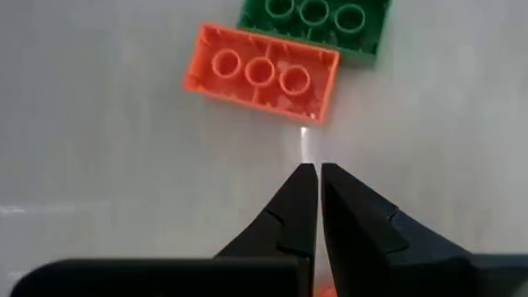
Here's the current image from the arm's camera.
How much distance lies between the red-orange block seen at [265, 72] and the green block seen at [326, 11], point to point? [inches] 1.5 in
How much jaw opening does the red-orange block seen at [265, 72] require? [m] 0.032 m
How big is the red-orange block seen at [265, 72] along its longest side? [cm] 6.4 cm
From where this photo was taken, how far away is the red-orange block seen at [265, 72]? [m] 0.165 m
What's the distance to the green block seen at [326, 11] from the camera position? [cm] 16.3 cm
